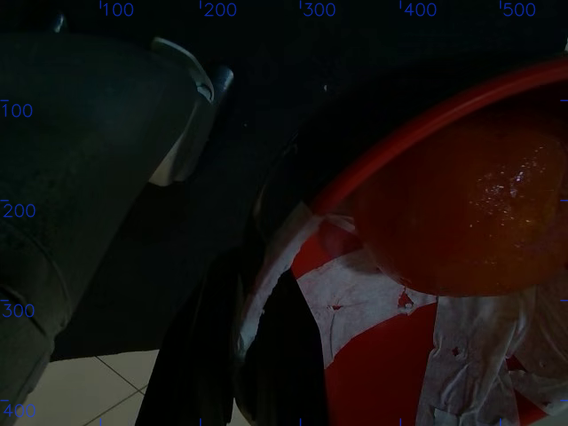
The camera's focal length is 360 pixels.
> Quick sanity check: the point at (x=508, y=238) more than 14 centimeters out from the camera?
no
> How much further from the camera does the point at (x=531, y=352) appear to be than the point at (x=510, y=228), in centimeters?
5.3 centimeters
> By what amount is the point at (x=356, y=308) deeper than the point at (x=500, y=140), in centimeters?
6.2 centimeters
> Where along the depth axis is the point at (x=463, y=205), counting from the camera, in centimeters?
9.6 centimeters
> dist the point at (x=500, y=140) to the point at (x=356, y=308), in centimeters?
8.9 centimeters
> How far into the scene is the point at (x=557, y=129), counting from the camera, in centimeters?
9.8 centimeters
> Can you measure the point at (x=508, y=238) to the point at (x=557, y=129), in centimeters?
3.3 centimeters
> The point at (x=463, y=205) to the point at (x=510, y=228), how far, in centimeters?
1.5 centimeters
